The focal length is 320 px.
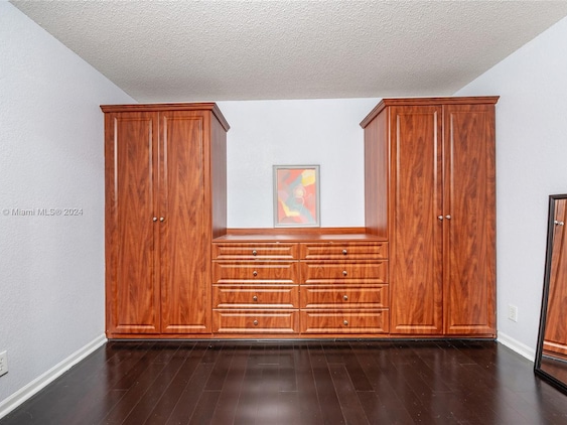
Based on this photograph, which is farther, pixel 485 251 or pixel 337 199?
pixel 337 199

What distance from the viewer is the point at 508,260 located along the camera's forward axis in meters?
2.76

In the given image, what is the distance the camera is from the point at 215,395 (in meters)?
2.03

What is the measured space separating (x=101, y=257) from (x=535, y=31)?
381 centimetres

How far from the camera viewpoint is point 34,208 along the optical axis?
2.11 metres

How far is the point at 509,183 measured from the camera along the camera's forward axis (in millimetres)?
2729

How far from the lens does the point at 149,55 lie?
8.22 ft

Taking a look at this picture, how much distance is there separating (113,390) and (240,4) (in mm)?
2560

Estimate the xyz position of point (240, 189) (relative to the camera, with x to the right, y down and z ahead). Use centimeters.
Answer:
(-48, -25, 355)

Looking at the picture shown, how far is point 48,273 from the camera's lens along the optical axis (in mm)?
2221

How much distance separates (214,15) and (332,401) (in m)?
2.49

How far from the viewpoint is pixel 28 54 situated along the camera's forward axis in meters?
2.06

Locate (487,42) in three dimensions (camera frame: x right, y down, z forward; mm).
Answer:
(1523, -1265, 2457)

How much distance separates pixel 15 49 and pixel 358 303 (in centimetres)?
306

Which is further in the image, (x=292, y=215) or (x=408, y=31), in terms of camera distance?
(x=292, y=215)

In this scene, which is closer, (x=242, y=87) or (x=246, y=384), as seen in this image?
(x=246, y=384)

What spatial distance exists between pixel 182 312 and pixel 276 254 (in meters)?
0.97

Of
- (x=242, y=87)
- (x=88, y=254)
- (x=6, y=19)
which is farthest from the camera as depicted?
(x=242, y=87)

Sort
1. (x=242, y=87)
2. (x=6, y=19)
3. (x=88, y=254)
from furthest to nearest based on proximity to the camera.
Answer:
(x=242, y=87) → (x=88, y=254) → (x=6, y=19)

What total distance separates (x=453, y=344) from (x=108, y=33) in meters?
3.60

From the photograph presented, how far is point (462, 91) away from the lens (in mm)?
3332

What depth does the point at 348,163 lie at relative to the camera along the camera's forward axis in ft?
11.6

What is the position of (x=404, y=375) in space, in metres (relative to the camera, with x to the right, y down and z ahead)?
(0.85, 1.14, 2.30)
